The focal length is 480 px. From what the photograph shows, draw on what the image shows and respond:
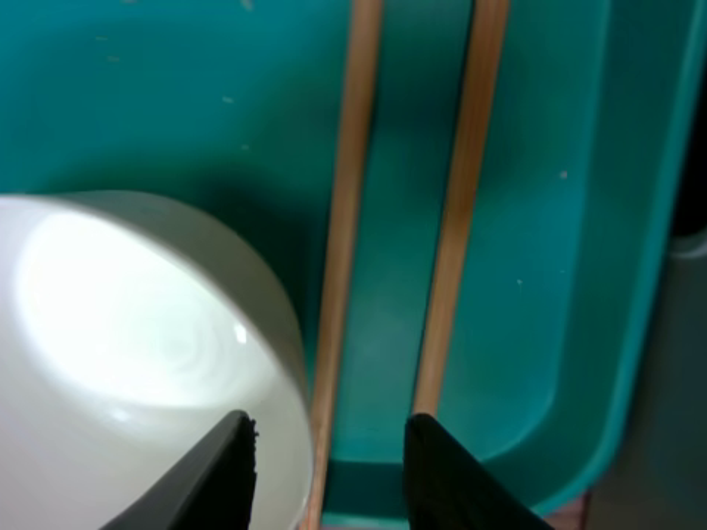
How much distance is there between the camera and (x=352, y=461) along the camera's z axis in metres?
0.172

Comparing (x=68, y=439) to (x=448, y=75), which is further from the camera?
(x=68, y=439)

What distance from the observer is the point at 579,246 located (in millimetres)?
138

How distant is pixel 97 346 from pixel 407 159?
11.8 cm

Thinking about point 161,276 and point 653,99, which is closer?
point 653,99

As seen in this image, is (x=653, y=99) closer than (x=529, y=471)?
Yes

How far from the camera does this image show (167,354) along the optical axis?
15.6 centimetres

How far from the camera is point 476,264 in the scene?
0.143 meters

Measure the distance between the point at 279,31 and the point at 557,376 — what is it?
131 millimetres

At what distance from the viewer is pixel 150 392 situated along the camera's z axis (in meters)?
0.162

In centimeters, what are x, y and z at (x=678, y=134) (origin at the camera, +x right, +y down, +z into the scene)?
(7.3, -3.0, 11.2)

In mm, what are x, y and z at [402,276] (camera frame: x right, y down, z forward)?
(15, 3, 145)

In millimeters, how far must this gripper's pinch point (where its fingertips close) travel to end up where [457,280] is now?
67

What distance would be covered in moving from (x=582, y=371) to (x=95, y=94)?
6.49 inches

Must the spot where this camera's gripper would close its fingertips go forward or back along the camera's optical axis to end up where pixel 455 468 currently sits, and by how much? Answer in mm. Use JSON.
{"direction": "back", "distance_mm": 24}

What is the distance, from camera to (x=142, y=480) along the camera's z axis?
0.509 feet

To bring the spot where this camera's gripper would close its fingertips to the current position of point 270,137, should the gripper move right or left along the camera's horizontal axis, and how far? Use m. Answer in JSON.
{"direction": "left", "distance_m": 0.018}

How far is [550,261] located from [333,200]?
0.065m

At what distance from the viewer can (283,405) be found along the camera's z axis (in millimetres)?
143

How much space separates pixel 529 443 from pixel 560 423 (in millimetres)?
14

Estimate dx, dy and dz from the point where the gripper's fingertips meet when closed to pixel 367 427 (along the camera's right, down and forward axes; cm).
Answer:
(1.0, 2.2, 7.2)

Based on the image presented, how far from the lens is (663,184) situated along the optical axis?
117mm

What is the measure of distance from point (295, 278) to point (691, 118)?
0.108 metres

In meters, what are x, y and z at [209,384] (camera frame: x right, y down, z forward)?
(-0.049, 0.041, 0.159)

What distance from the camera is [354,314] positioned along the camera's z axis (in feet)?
0.494
